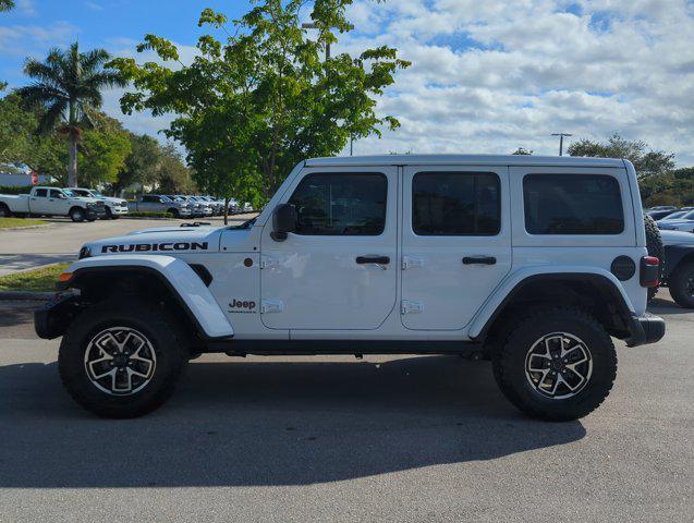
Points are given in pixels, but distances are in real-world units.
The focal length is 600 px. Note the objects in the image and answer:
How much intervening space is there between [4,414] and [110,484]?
170 centimetres

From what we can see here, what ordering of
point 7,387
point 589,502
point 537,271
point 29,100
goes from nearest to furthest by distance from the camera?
point 589,502
point 537,271
point 7,387
point 29,100

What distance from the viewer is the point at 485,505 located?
3.31 meters

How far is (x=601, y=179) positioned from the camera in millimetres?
4707

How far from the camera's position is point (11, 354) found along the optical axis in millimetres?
6465

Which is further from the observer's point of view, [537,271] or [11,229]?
[11,229]

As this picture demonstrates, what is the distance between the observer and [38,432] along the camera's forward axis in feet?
14.0

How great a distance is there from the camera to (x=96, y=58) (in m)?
38.4

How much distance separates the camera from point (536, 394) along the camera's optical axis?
4496 millimetres

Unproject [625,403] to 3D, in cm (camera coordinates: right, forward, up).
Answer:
(236, 505, -120)

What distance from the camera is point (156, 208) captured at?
40531 mm

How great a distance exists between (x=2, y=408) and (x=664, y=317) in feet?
28.9

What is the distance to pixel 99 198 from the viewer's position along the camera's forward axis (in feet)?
108

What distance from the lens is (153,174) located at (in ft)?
221

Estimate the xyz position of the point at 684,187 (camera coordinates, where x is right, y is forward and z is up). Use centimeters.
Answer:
(3489, 6169, 760)

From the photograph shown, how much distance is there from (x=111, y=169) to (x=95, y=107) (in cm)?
1397

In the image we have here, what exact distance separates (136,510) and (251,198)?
7921 mm

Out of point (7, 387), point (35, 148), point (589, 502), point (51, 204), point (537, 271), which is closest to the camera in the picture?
point (589, 502)

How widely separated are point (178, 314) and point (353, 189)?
1.72m

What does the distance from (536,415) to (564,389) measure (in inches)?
11.5

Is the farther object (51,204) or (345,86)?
(51,204)

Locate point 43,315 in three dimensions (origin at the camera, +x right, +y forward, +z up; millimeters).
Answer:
(-2328, 4574, -413)

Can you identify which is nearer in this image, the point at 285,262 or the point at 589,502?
the point at 589,502
